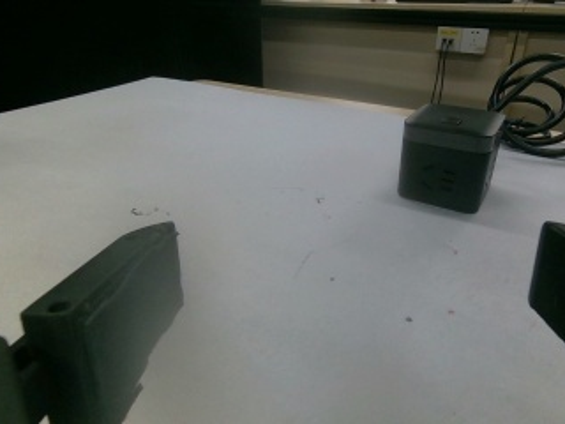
Would a ruler show the dark grey power adapter at <452, 133> as wider than 0.1m? True or false?
false
Guess how far the dark grey power adapter at <452, 133> is from the lens. Give it in m.
0.245
